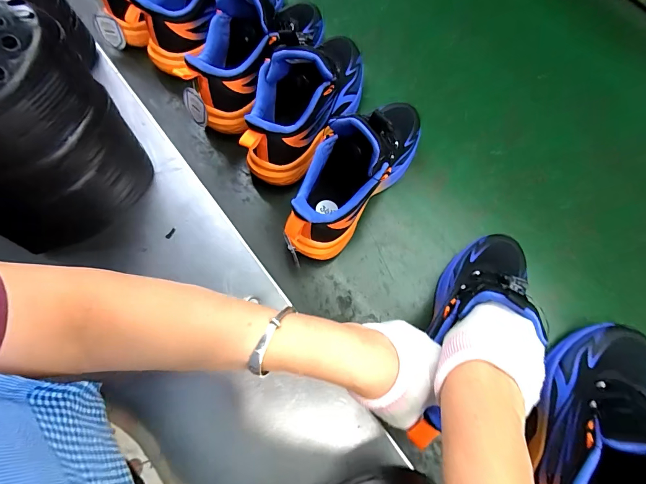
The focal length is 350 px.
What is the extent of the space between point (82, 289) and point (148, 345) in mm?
58

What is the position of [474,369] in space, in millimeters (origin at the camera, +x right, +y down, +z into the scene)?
(106, 89, 245)

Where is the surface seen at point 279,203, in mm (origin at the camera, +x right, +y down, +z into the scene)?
(-57, -50, 461)

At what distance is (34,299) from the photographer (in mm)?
224

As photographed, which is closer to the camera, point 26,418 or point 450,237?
point 26,418

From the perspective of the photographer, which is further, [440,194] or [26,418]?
[440,194]

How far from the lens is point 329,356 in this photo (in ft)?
0.828

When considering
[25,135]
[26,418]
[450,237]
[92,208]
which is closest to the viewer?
[26,418]

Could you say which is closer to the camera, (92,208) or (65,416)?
(65,416)

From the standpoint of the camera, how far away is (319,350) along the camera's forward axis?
25.4 cm

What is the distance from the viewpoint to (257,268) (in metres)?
0.410

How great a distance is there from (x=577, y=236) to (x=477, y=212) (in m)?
0.123

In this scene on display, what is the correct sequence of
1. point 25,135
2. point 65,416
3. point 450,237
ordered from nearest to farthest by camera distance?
point 65,416 → point 25,135 → point 450,237

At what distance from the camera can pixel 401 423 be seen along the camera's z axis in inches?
11.19

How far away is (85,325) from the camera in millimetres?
237

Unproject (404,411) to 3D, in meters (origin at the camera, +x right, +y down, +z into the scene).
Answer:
(0.064, 0.133, 0.275)

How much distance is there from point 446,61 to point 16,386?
0.588 m

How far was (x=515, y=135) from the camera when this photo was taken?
48.4cm

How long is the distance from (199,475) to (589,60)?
82.5cm

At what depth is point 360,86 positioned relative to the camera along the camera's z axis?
50.1cm

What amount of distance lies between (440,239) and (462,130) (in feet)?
0.548

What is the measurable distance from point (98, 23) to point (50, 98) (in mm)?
318

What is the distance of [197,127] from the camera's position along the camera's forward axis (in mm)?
492
